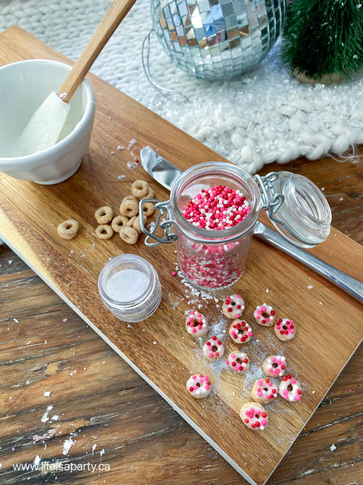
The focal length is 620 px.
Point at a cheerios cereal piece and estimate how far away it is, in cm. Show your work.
Location: (254, 416)
Endpoints: (243, 405), (265, 427)
Span in pixels = √((265 − 243)² + (427 − 405)²) = 31 px
Physical span ≈ 1.6 cm
Distance = focal length × physical span ÷ span in pixels = 620 × 1.6 ÷ 31 = 32.0 cm
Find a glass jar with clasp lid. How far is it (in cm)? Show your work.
Location: (237, 238)
Endpoints: (145, 238), (327, 202)
Span in pixels = √((327 − 145)² + (238 − 202)²) = 186 px
Physical span ≈ 10.1 cm
Distance = focal length × physical span ÷ span in pixels = 620 × 10.1 ÷ 186 = 33.7 cm
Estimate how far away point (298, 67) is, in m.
0.453
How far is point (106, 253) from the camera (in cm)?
37.0
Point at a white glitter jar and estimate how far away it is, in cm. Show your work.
Location: (129, 287)
Endpoints: (115, 257), (144, 318)
Span in pixels = √((144 − 115)² + (318 − 257)²) = 68 px
Physical span ≈ 3.8 cm
Distance = focal length × physical span ÷ span in pixels = 620 × 3.8 ÷ 68 = 34.6 cm
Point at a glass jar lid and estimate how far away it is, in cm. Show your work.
Location: (299, 209)
Endpoints: (278, 173), (318, 243)
Span in pixels = √((318 − 278)² + (243 − 173)²) = 81 px
Physical span ≈ 4.4 cm
Distance = focal length × physical span ÷ span in pixels = 620 × 4.4 ÷ 81 = 33.7 cm
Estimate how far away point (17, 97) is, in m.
0.385
